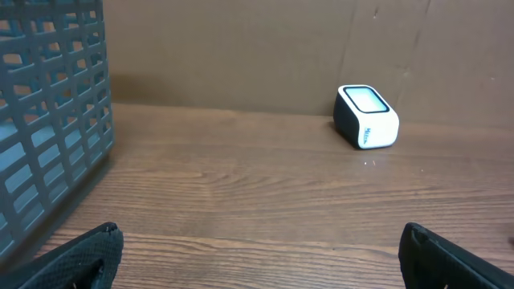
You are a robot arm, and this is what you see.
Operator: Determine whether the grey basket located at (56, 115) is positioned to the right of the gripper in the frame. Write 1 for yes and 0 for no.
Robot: 0
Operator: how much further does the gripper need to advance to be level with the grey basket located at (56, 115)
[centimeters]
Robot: 17.0
